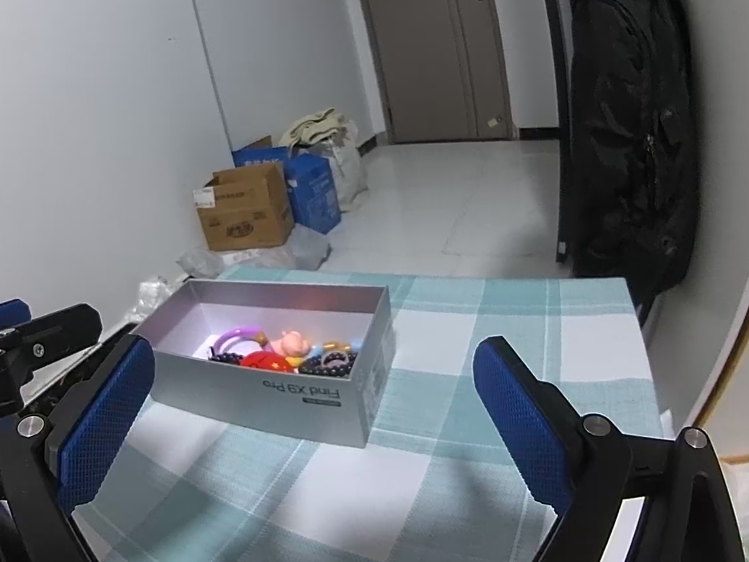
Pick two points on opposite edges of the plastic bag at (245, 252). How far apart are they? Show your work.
Real size ~ 49.2 cm
Edges: (179, 258), (329, 245)
Size in pixels = sqrt((329 - 179)**2 + (258 - 245)**2) = 151 px
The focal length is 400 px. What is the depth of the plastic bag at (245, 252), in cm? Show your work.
Distance = focal length * real size / size in pixels = 400 * 49.2 / 151 = 130.3 cm
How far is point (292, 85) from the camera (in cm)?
181.0
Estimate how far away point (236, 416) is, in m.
0.25
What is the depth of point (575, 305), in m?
0.28
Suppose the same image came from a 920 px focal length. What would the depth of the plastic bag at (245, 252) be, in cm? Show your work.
Distance = focal length * real size / size in pixels = 920 * 49.2 / 151 = 299.8 cm
